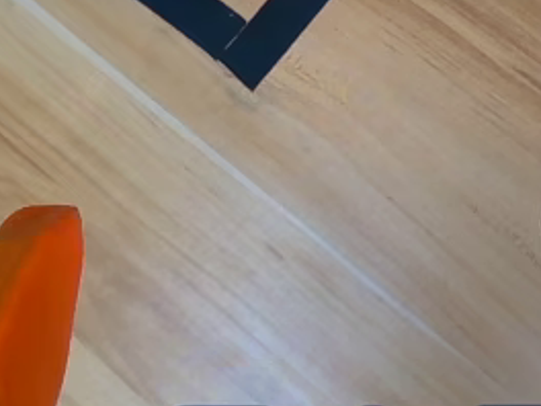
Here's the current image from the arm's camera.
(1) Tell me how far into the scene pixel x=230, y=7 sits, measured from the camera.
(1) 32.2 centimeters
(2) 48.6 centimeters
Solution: (1) 32.2 centimeters
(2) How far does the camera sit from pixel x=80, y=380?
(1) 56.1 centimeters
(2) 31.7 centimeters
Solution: (2) 31.7 centimeters
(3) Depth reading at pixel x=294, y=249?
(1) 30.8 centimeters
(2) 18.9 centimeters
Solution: (1) 30.8 centimeters
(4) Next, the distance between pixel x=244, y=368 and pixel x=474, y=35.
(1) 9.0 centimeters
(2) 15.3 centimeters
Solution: (2) 15.3 centimeters
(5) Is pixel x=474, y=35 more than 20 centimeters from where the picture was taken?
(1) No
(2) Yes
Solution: (2) Yes
